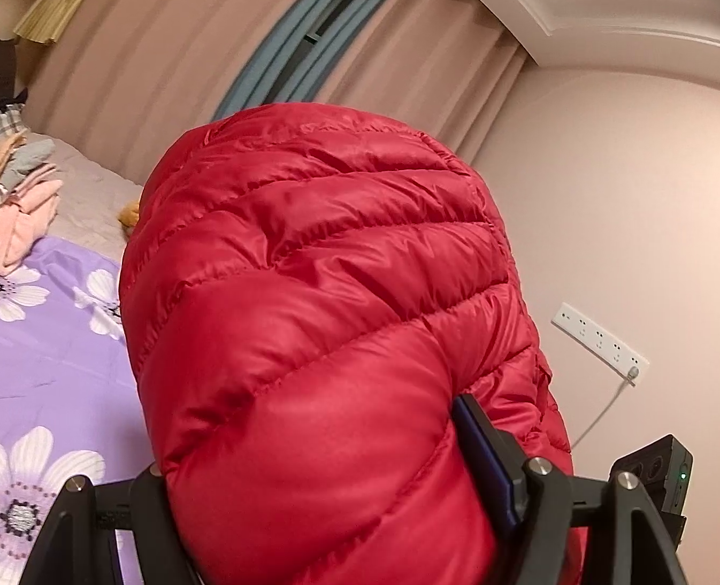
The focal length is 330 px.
When the point at (633, 290) and the point at (163, 362) are compared by camera distance, the farther is the point at (633, 290).
In the depth comparison of the point at (269, 148) and the point at (519, 474), the closer one is the point at (519, 474).
Measured from the camera, the point at (247, 146) is 4 inches away.
The point at (577, 203) appears at a camera distance of 43 inches.
From where the picture was taken, the point at (357, 136) is about 5 inches away.
